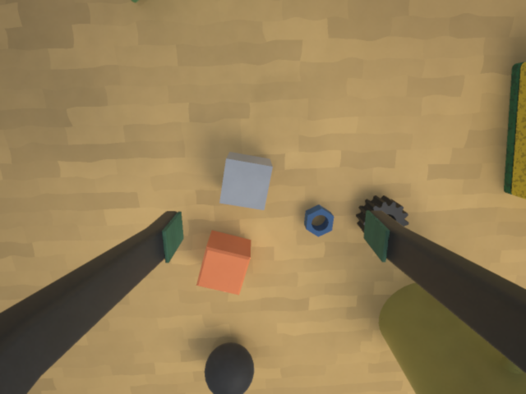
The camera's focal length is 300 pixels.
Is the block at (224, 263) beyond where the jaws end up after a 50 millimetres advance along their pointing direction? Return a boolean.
False

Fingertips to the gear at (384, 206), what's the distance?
91 millimetres

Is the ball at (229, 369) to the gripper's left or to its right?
Left

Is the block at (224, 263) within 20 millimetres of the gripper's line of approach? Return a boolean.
False

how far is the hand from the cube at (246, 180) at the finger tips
38 millimetres

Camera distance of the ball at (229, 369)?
221 millimetres

